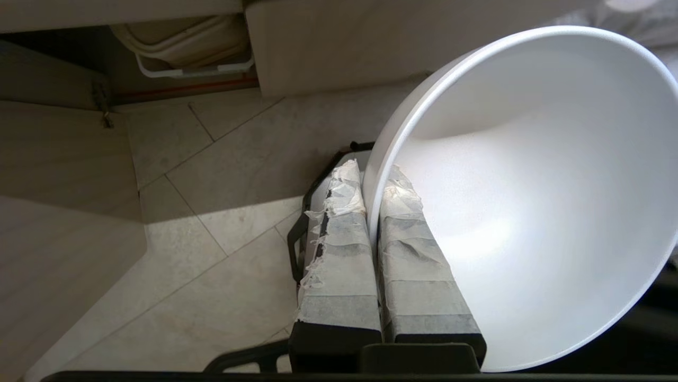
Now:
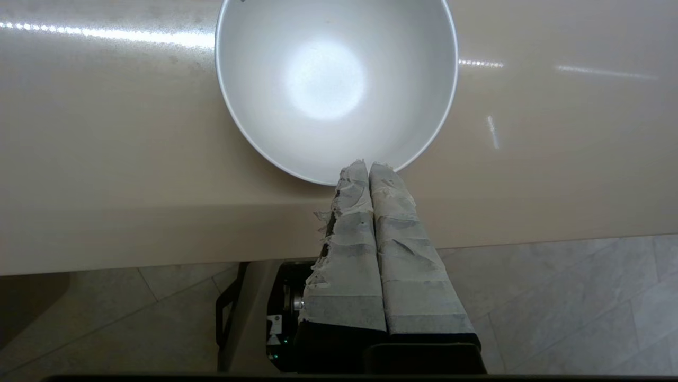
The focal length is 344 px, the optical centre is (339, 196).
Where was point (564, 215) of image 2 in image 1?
out of view
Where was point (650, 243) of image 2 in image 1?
out of view
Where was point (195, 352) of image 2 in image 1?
[270, 302]
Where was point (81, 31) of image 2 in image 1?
out of view
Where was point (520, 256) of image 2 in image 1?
hidden
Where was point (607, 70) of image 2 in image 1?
out of view
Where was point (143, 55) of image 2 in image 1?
out of view
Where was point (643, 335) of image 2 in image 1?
out of view
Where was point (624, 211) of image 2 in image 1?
out of view
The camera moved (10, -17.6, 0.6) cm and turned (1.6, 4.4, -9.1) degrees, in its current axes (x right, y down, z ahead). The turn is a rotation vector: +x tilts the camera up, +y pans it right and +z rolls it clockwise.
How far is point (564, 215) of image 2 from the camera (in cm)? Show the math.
Same point in image 1: out of view, so can't triangulate
Depth ≈ 29.4 cm
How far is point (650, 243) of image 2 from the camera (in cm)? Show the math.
Same point in image 1: out of view, so can't triangulate
Depth ≈ 155.5 cm
